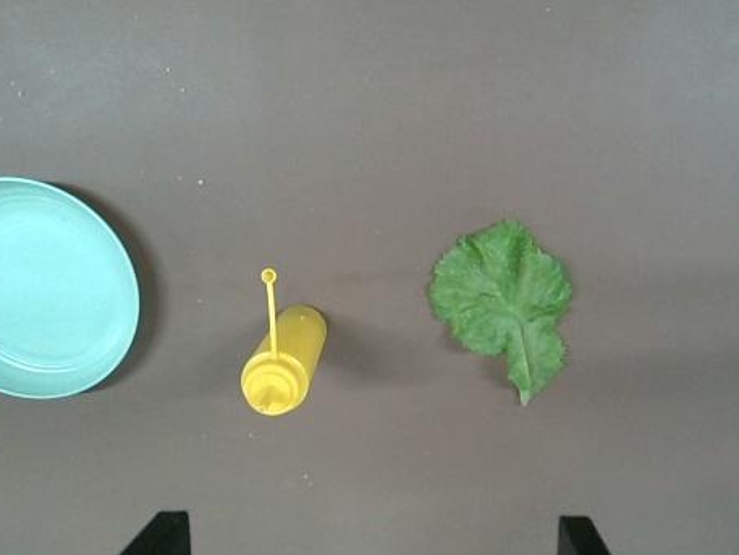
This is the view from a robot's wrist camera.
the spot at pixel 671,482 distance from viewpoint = 23.2 inches
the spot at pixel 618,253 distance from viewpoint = 21.6 inches
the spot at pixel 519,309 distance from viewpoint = 21.7 inches
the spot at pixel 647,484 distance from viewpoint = 23.3 inches
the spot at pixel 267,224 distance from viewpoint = 22.3 inches
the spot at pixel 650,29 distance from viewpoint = 20.0 inches
